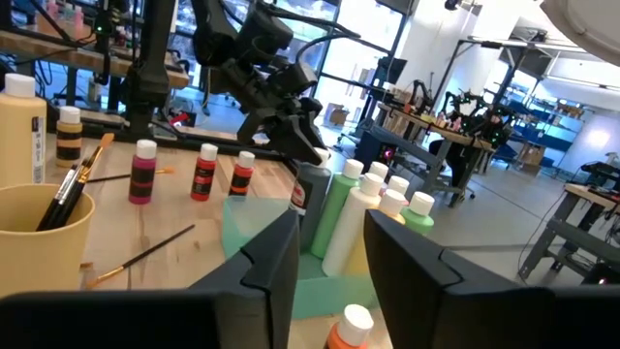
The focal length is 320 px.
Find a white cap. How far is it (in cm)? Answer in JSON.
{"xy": [356, 324], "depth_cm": 26.0}
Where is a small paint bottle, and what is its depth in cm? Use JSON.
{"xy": [145, 158], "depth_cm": 46.9}
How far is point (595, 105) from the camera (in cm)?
483.8
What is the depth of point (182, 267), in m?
0.40
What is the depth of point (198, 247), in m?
0.44
